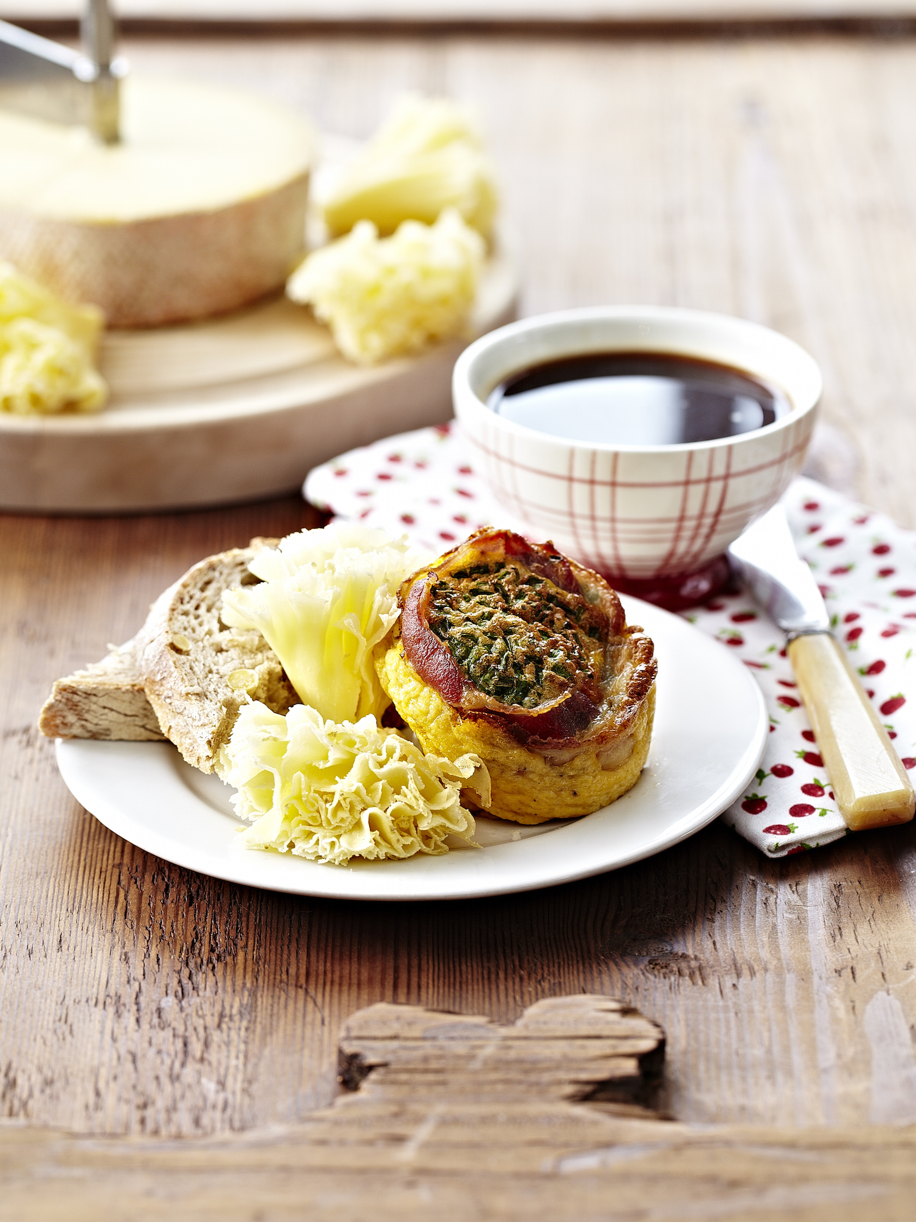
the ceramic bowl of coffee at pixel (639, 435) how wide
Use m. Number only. 0.120
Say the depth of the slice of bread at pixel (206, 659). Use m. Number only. 0.610
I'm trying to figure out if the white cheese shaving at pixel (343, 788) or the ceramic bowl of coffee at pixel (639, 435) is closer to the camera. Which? white cheese shaving
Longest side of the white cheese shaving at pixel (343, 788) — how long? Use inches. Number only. 2.9
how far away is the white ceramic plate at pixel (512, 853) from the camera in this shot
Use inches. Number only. 21.5
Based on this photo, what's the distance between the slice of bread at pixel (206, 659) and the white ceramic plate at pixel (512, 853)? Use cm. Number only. 12.3
